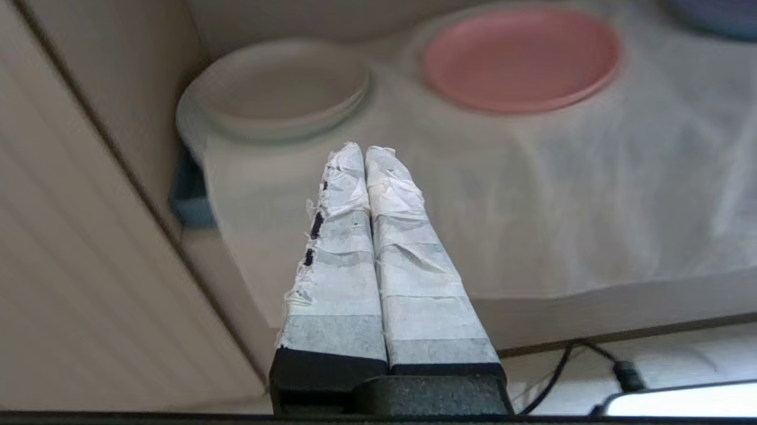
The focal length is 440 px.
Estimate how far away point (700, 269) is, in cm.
48.8
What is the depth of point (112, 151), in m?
0.36
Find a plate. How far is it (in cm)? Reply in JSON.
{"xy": [520, 58], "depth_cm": 50.1}
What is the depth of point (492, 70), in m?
0.50
